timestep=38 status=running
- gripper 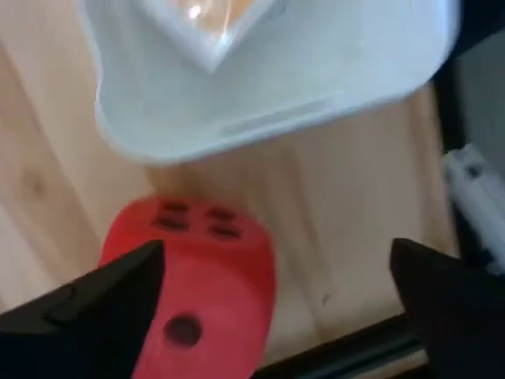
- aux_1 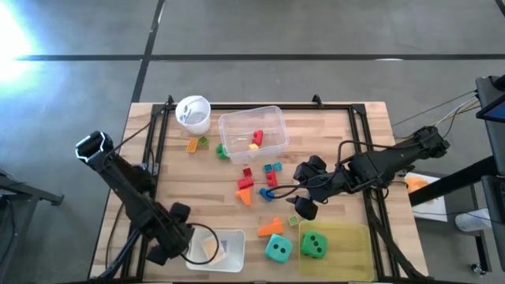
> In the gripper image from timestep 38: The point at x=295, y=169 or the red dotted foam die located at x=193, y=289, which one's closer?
the red dotted foam die located at x=193, y=289
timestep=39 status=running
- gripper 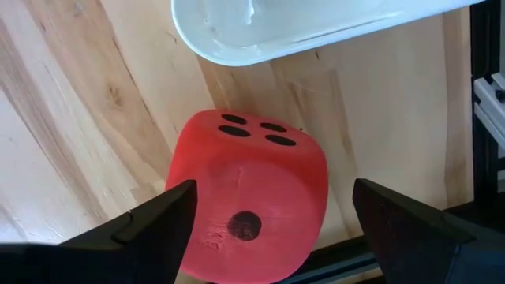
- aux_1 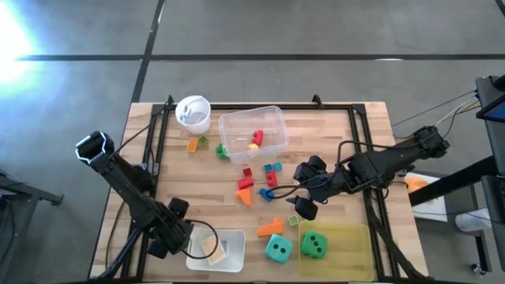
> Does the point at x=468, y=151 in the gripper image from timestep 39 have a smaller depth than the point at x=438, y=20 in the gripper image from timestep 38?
nope
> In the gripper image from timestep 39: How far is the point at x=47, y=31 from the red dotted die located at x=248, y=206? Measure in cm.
around 16.9 cm
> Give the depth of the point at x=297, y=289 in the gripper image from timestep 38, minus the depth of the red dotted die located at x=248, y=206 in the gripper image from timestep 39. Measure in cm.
12.7 cm
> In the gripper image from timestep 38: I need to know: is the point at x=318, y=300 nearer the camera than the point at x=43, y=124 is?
nope
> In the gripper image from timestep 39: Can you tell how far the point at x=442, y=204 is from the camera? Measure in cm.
around 22.5 cm
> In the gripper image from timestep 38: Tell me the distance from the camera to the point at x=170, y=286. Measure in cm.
around 13.9 cm
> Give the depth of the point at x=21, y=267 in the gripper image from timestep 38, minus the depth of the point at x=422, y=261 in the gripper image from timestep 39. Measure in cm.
13.9 cm
